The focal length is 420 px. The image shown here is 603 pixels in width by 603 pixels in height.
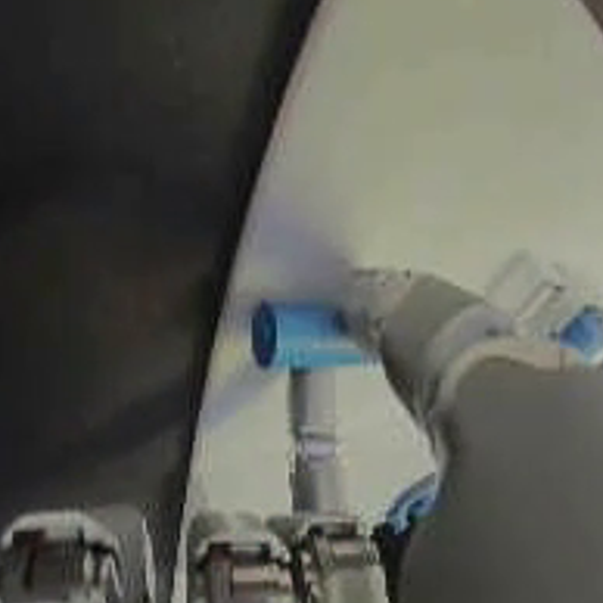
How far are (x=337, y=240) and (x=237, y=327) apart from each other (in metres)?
0.033

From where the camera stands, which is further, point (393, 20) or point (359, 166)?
point (359, 166)

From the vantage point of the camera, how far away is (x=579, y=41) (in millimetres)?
92

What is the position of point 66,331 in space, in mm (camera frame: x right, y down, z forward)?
(-58, 2, 100)

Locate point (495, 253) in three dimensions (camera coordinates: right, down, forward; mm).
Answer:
(70, -17, 146)

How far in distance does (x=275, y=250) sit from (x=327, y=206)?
0.015 meters

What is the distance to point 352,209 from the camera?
4.30 inches

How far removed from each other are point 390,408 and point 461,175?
4.57 inches

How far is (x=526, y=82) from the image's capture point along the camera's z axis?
0.321 ft

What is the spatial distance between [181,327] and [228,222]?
3.0cm

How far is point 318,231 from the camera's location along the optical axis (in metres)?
0.110

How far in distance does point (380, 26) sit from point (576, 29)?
0.181 feet

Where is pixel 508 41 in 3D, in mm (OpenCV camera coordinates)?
(44, -52, 88)

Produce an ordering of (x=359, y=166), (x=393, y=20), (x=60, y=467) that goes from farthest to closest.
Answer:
(x=60, y=467) → (x=359, y=166) → (x=393, y=20)

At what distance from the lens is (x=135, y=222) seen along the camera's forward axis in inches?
3.60

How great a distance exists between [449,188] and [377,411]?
11.0 centimetres

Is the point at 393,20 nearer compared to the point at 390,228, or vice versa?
the point at 393,20

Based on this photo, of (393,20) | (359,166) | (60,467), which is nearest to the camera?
(393,20)

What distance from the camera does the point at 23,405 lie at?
0.107m

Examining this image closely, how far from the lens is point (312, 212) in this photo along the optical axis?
104 millimetres

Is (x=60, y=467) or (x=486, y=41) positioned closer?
(x=486, y=41)

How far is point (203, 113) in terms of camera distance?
0.083 m

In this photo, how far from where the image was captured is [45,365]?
4.04 inches
